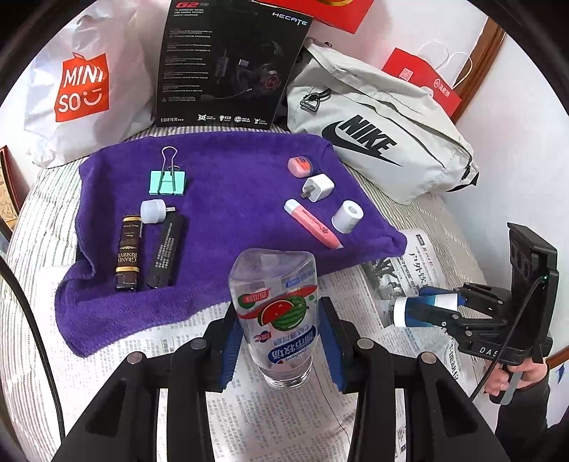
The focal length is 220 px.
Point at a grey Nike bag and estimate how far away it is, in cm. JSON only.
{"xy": [384, 125], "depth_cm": 28.8}
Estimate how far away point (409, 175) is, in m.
0.310
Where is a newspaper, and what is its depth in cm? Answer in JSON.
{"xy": [258, 422], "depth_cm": 13.0}
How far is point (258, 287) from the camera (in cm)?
9.1
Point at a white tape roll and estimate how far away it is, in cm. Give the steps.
Position in the image: (350, 212)
Edges: (338, 209), (356, 224)
Span in pixels = sqrt((356 - 338)^2 + (224 - 209)^2) = 23 px
Actual span: about 2.8 cm
Distance from the camera = focal length * actual span / span in pixels = 220 * 2.8 / 23 = 26.8 cm
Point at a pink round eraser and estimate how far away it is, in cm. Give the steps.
Position in the image: (299, 166)
Edges: (287, 167), (312, 167)
Span in pixels = 312 - 287 = 25 px
Actual span: about 3.5 cm
Distance from the camera = focal length * actual span / span in pixels = 220 * 3.5 / 25 = 30.8 cm
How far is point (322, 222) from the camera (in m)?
0.263
